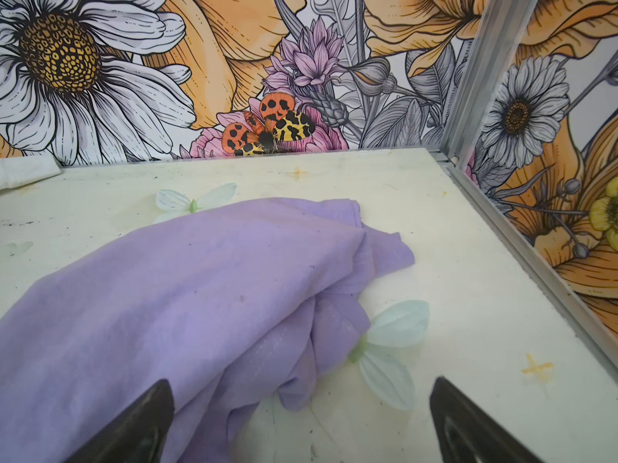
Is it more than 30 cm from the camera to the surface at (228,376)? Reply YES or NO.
NO
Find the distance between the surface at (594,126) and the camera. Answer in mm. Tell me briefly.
Relative to the camera, the surface at (594,126) sits at a depth of 264 mm.
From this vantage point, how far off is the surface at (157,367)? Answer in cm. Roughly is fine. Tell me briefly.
Measured from the camera, the surface at (157,367) is 11 cm away.
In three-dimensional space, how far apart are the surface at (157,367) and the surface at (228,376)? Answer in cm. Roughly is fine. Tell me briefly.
The estimated distance from the surface at (228,376) to the surface at (157,367) is 3 cm.
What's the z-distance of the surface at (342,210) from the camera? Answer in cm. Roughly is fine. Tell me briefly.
The surface at (342,210) lies at roughly 29 cm from the camera.
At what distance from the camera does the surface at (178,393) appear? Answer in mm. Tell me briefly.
The surface at (178,393) is at a depth of 106 mm.
